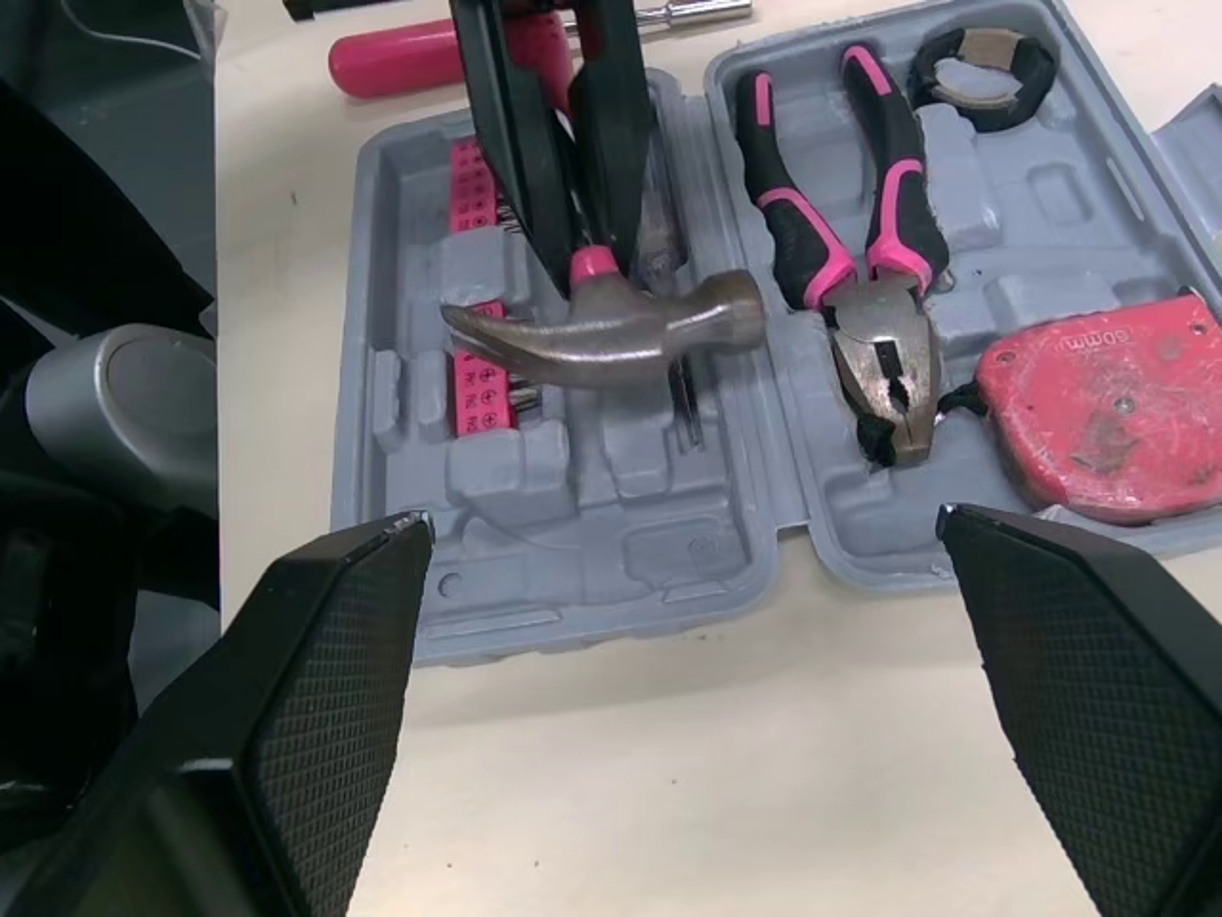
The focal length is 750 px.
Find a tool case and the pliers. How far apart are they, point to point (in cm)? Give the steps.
Tool case: at (587, 530), depth ≈ 21.3 cm
Pliers: at (884, 344), depth ≈ 20.6 cm
Offset in the image plane ≈ 9.7 cm
Depth offset = 21.3 − 20.6 = 0.7 cm
Total distance = √(offset in the image plane² + depth offset²) = √(9.7² + 0.7²) = 9.7 cm
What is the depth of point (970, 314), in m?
0.212
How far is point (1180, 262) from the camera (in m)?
0.207
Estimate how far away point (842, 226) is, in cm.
23.8
